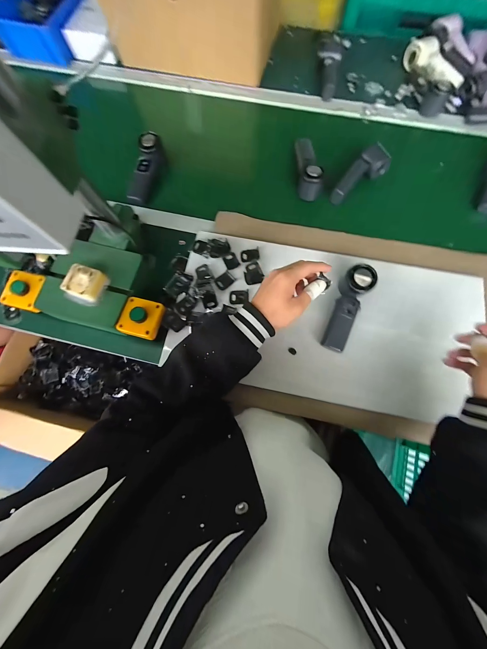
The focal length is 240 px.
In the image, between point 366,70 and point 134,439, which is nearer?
point 134,439

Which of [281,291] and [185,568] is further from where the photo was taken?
[281,291]

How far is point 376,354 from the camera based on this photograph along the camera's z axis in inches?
18.01

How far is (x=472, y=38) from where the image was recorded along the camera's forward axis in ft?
2.081

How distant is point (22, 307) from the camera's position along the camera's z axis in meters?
0.449

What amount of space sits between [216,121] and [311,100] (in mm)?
306

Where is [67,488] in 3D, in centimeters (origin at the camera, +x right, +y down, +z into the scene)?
(-14.1, 13.1, 19.5)

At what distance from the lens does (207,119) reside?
780 millimetres

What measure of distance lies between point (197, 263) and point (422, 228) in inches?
22.92

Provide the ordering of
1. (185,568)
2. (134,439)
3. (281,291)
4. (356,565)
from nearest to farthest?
(185,568)
(356,565)
(134,439)
(281,291)

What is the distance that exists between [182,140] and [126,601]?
1.012 m

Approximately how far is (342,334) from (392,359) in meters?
0.099

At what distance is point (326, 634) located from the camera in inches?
5.28

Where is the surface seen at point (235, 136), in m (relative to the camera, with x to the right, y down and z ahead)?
(-0.026, -0.641, 0.833)

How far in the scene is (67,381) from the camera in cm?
70.7

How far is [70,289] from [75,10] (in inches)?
32.59

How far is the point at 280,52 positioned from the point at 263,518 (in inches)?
41.72

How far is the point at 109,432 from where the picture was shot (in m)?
0.273

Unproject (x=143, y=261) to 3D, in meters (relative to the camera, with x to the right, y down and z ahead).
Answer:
(-0.198, -0.126, 0.484)

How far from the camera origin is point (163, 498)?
19.7 centimetres

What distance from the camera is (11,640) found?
0.122m

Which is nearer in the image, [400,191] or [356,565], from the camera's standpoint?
[356,565]

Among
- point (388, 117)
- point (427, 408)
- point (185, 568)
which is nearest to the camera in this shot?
point (185, 568)
